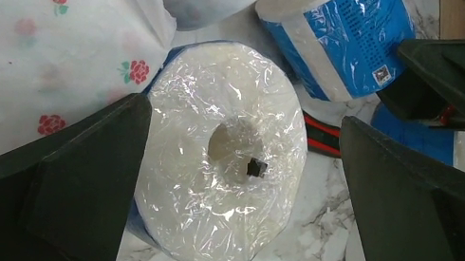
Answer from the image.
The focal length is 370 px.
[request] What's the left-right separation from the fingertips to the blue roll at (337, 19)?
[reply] right by 7.0 cm
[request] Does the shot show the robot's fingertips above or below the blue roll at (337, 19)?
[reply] below
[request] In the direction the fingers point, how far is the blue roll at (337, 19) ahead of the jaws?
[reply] 12.6 cm
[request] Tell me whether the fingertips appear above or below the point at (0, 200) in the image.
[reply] above
